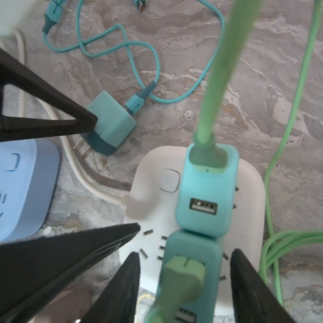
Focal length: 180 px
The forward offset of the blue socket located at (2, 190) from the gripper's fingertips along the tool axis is 7.7 cm.
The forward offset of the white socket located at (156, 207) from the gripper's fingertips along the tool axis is 4.2 cm.
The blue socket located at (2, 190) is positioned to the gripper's left.
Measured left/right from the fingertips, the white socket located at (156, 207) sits 1.7 cm to the left.
